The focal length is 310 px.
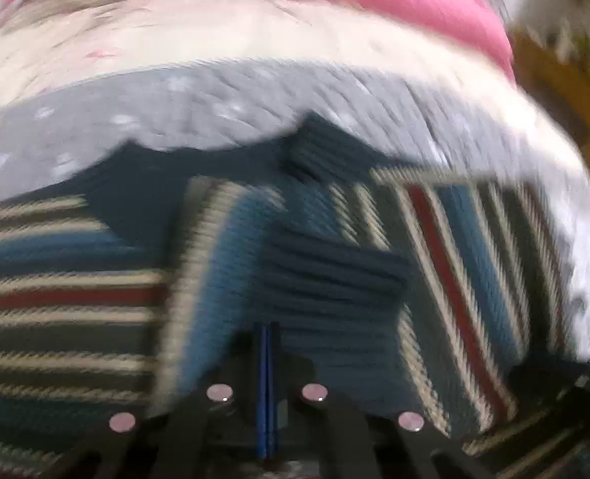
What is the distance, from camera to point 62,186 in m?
0.150

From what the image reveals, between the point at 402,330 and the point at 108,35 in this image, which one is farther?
the point at 108,35

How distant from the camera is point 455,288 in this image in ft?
0.493

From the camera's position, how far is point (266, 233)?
0.449 ft

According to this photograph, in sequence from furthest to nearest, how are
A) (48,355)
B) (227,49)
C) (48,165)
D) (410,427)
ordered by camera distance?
(227,49) → (48,165) → (48,355) → (410,427)

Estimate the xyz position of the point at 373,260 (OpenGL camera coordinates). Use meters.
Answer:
(0.036, -0.009, -0.138)

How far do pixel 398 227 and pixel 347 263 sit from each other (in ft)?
0.156

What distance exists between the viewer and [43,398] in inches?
3.32

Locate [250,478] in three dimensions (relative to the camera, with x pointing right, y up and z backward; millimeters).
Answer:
(-15, -91, -92)

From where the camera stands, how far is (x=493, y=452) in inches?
3.93

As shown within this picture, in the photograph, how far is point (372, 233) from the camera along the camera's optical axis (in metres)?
0.158

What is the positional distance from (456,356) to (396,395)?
0.131 ft

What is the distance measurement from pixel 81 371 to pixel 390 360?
134mm

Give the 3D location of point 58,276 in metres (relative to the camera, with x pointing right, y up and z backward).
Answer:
(-0.115, -0.017, -0.118)

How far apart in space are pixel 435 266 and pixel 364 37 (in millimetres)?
382

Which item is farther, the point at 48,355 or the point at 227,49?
the point at 227,49

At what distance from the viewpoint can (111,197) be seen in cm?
15.0

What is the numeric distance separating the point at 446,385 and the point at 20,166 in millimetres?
315

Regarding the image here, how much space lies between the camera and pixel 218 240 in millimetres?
128

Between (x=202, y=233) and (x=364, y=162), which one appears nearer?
(x=202, y=233)

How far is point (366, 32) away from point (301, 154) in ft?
1.206

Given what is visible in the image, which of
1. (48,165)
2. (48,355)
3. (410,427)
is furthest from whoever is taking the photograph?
(48,165)

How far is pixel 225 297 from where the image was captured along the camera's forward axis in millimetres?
118
